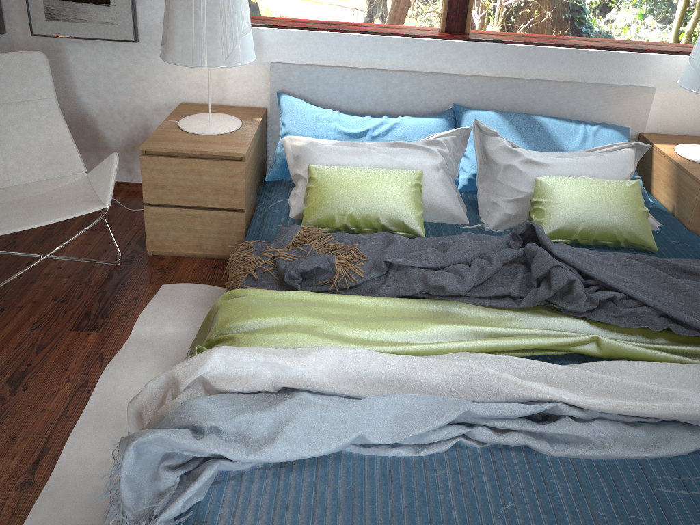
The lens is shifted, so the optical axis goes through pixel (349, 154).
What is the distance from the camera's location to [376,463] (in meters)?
1.34

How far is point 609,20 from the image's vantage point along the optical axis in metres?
2.94

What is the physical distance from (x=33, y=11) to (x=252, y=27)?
102cm

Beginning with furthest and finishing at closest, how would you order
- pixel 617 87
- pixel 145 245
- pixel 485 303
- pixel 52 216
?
pixel 617 87 > pixel 145 245 > pixel 52 216 > pixel 485 303

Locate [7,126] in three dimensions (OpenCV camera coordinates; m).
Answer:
(-1.46, -0.12, 2.54)

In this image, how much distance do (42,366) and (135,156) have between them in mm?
1339

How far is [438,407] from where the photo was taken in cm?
143

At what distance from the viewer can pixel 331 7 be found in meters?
2.94

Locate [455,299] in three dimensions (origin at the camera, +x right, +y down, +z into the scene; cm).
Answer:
(32, 44, 180)

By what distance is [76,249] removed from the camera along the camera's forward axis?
261 centimetres

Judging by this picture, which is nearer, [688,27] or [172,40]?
[172,40]

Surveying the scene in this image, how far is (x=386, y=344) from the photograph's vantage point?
1581mm

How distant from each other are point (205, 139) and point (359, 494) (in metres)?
1.61

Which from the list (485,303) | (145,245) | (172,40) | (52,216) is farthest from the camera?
(145,245)

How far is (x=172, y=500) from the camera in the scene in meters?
1.23

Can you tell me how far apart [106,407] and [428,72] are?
195cm

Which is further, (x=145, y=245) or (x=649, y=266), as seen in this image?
(x=145, y=245)

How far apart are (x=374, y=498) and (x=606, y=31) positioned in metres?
2.49

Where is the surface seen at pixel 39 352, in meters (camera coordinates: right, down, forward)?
(-1.05, 0.67, 2.01)

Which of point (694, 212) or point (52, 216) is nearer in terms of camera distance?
point (52, 216)

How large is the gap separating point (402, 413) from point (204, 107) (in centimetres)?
191

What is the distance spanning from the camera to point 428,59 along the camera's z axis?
2888 mm

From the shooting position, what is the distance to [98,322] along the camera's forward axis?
7.13 ft
